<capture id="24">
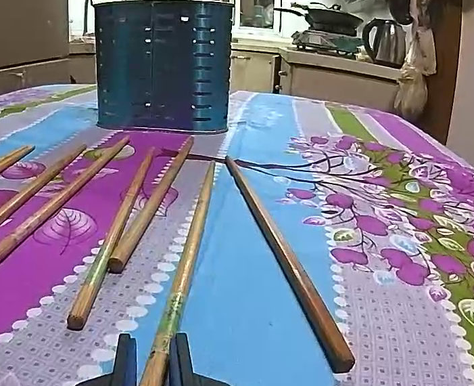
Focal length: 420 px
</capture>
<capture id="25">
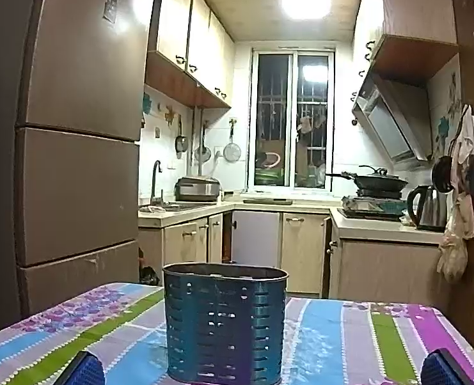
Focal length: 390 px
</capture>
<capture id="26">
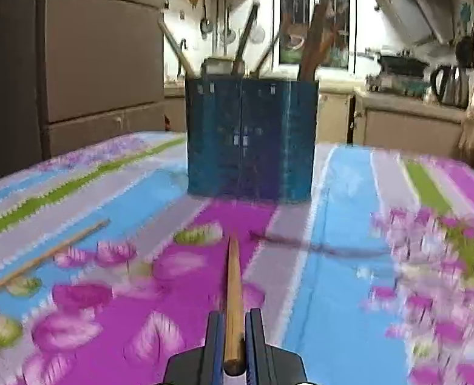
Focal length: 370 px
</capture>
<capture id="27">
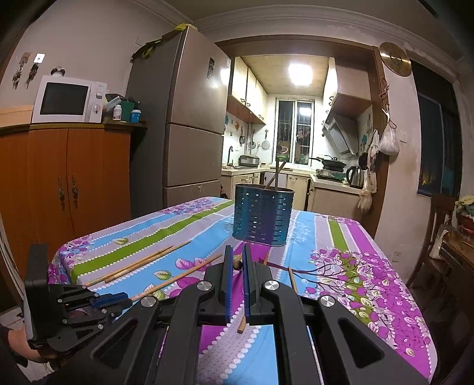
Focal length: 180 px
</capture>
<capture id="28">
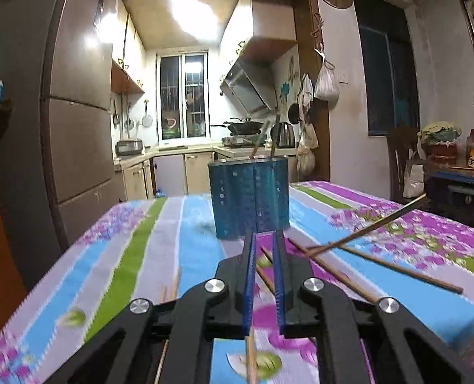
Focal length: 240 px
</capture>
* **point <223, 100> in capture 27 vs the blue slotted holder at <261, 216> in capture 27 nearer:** blue slotted holder at <261, 216> in capture 27
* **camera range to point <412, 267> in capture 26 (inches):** 10.7
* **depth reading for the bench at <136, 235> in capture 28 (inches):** 18.7
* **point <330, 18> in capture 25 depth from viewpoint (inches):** 114.7
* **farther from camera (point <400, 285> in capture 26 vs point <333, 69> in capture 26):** point <333, 69> in capture 26
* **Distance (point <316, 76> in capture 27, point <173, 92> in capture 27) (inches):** 92.9
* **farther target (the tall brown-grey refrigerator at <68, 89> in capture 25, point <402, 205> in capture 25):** point <402, 205> in capture 25
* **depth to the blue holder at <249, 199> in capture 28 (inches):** 16.9
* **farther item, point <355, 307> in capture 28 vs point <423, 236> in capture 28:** point <423, 236> in capture 28
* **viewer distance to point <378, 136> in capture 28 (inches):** 61.9
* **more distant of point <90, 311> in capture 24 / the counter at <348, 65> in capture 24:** counter at <348, 65> in capture 24
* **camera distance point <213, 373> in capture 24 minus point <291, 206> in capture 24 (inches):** -5.4
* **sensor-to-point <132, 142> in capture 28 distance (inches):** 113.3
